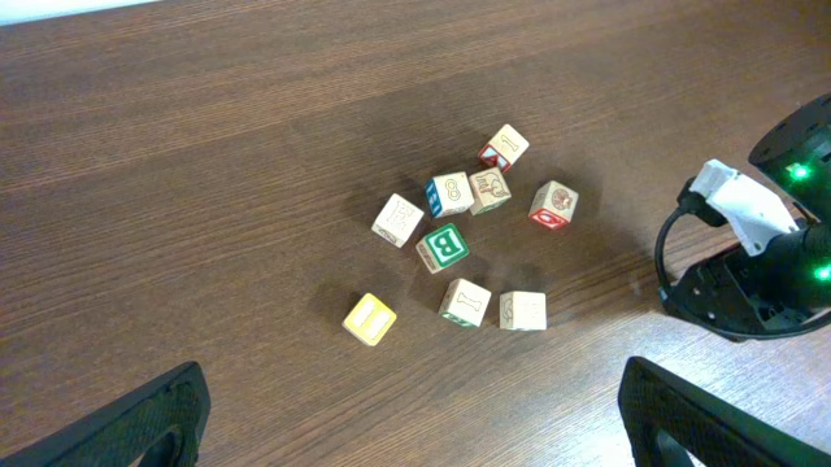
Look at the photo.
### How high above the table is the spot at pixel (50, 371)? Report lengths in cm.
0.0 cm

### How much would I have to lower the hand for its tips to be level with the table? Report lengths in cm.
25.9 cm

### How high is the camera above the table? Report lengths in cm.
35.8 cm

